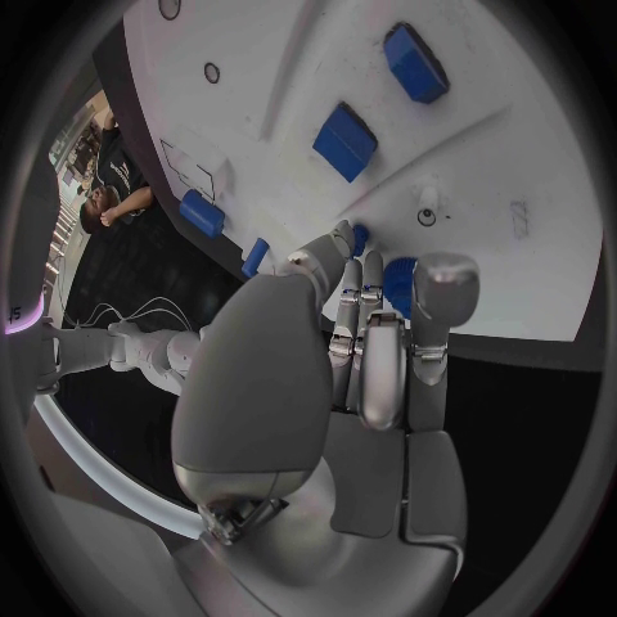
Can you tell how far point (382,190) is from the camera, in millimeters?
87 mm
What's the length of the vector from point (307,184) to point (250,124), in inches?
1.9 in
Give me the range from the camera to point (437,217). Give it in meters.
0.078 m
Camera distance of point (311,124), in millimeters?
65 mm
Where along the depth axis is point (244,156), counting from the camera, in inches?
4.3 in
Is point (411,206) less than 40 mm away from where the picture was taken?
no
